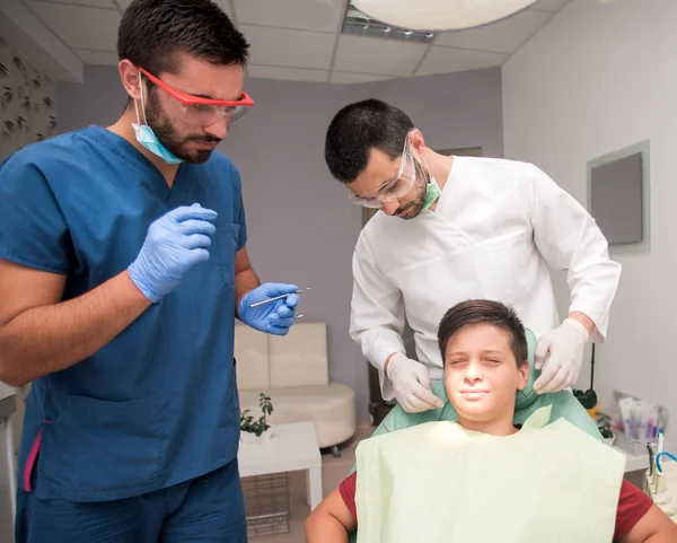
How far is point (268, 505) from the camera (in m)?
2.705
